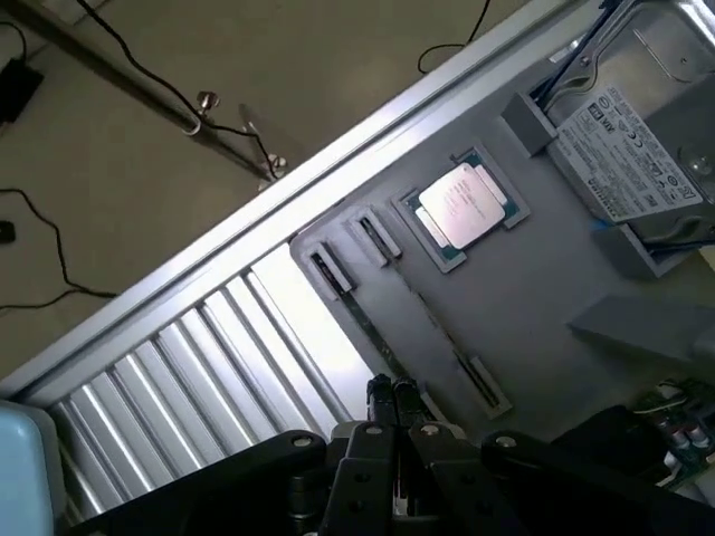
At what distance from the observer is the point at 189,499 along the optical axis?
0.260 feet

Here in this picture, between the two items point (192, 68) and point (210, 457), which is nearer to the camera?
point (210, 457)

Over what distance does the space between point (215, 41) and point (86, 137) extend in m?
0.44

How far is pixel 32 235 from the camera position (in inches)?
47.46

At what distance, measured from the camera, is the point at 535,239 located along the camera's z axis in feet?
0.89

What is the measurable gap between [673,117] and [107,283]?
50.77 inches

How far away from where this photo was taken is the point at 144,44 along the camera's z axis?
1.20 metres

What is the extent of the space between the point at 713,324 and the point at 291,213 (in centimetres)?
23.0

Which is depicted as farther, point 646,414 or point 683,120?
point 646,414

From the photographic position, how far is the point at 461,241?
264 millimetres

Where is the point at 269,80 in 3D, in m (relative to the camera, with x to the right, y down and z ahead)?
(-0.231, -0.511, 1.163)

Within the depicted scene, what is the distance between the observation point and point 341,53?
3.764 ft

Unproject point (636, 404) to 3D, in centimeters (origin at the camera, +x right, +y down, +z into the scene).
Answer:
(16.1, 7.6, 25.0)

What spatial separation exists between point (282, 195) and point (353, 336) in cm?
10.5

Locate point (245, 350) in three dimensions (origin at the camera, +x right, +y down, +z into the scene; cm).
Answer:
(-7.6, 5.2, 29.8)

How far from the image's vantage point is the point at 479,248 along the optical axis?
276 millimetres

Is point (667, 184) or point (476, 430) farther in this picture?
point (476, 430)

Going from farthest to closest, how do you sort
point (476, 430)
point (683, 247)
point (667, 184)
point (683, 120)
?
point (476, 430) > point (683, 247) > point (667, 184) > point (683, 120)

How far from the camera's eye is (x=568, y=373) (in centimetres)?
26.8

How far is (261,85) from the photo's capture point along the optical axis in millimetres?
1165

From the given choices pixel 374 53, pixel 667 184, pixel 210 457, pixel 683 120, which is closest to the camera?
pixel 683 120

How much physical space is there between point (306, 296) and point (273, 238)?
0.04 metres

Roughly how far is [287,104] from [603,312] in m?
1.07
